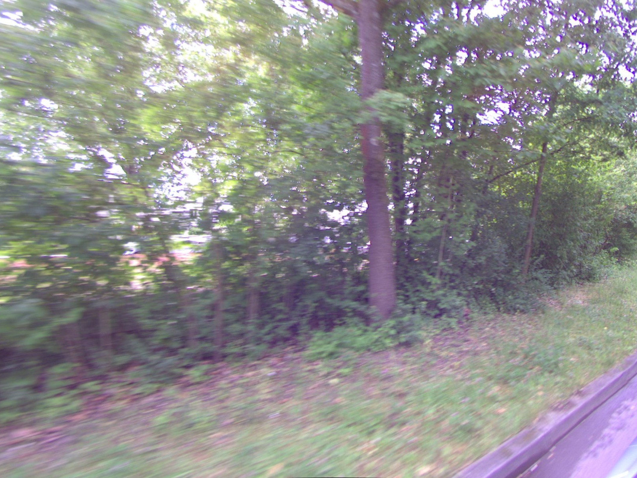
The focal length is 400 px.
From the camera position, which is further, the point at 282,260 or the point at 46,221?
the point at 282,260

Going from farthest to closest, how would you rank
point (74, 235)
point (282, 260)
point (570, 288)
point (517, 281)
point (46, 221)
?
point (570, 288), point (517, 281), point (282, 260), point (46, 221), point (74, 235)

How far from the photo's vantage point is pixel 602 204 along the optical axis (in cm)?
1128

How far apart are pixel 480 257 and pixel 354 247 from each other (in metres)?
2.56

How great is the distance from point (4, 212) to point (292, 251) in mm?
2588

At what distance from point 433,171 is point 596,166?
19.9ft

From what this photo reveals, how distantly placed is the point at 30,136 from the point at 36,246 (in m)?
0.98

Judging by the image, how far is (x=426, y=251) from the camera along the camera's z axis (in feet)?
21.1

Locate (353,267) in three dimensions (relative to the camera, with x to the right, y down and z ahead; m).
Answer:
(0.50, 0.38, 5.60)

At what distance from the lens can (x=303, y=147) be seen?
5041mm

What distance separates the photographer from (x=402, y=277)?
20.9ft

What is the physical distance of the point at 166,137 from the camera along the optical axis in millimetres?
4895

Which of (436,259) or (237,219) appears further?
(436,259)

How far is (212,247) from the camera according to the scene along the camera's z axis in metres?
4.60

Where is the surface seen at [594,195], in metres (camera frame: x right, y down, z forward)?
(7.64, -1.16, 10.55)

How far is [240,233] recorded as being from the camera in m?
4.57

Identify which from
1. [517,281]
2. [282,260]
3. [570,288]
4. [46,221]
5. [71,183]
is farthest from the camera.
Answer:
[570,288]

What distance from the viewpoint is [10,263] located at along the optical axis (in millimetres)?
3240

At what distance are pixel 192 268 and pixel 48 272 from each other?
1269 millimetres

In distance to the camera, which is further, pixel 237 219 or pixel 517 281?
pixel 517 281

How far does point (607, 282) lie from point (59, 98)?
1216cm

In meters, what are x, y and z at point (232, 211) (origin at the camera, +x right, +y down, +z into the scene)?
(-1.16, -0.36, 5.41)

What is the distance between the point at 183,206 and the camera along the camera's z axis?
479 cm
